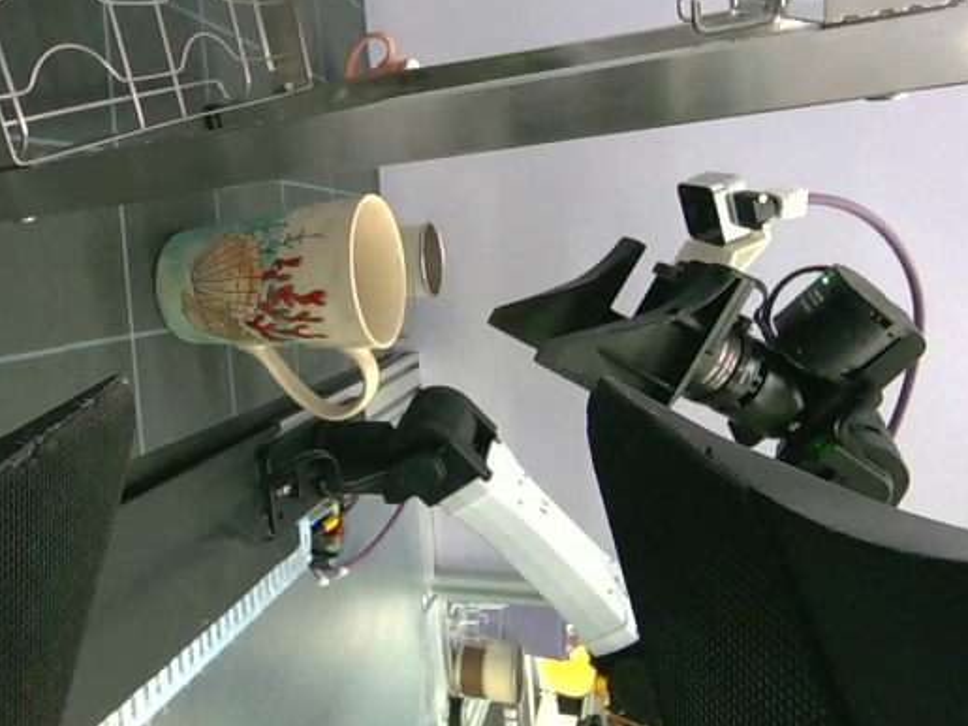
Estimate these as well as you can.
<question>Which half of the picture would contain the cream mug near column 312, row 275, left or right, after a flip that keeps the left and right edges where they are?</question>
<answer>left</answer>
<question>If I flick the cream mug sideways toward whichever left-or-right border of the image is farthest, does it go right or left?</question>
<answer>right</answer>
